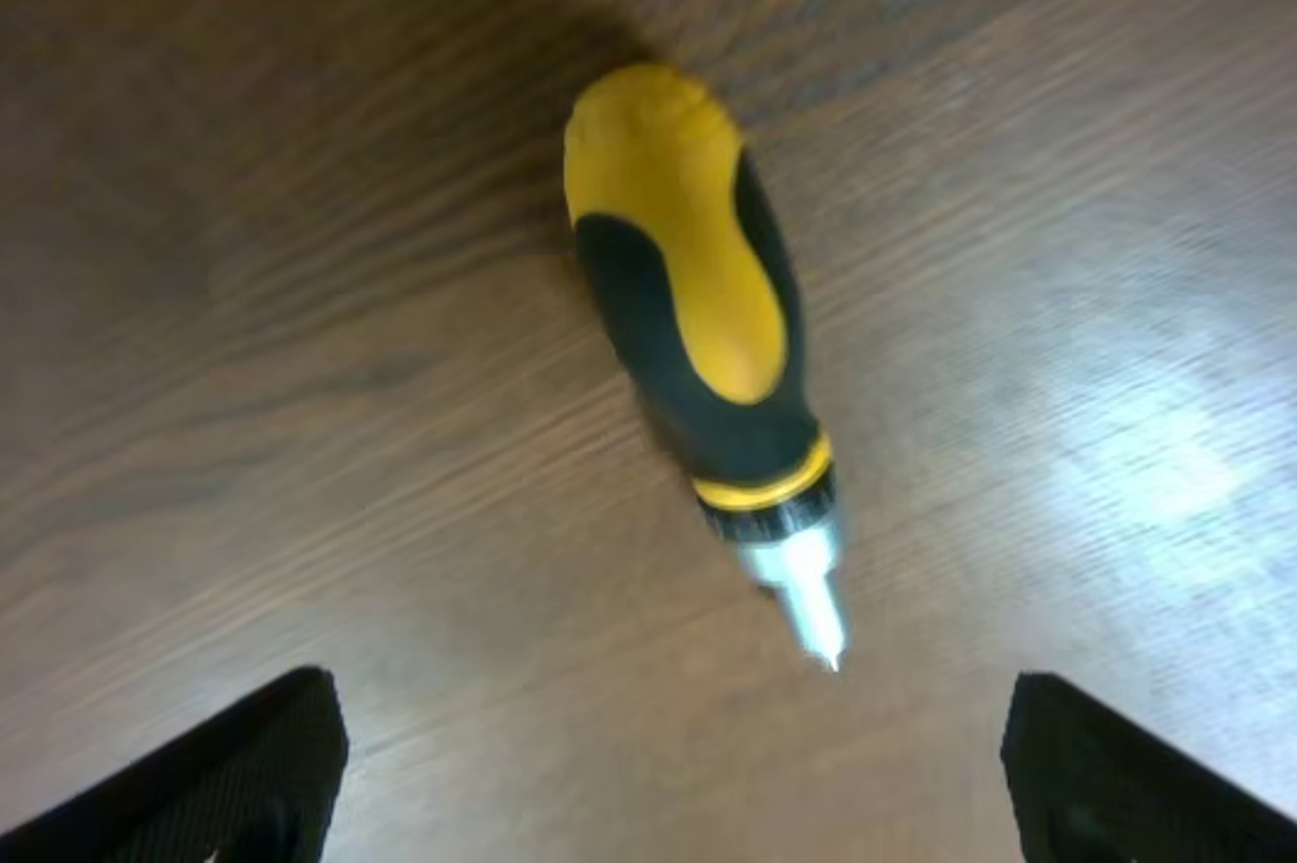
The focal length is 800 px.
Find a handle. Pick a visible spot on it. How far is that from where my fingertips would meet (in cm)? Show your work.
Where the fingertips would meet: at (670, 711), depth ≈ 9.5 cm
Handle: at (682, 251), depth ≈ 10.9 cm
Forward = object depth - fingertip depth = 10.9 - 9.5 = 1.4 cm
Right of the fingertips ≈ 0.2 cm
Down from the fingertips ≈ -5.8 cm
Distance = sqrt(forward^2 + right^2 + down^2) = sqrt(1.4^2 + 0.2^2 + (-5.8)^2) = 6.0 cm
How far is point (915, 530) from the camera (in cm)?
15.9
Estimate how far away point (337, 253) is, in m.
0.142
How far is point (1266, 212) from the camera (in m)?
0.130
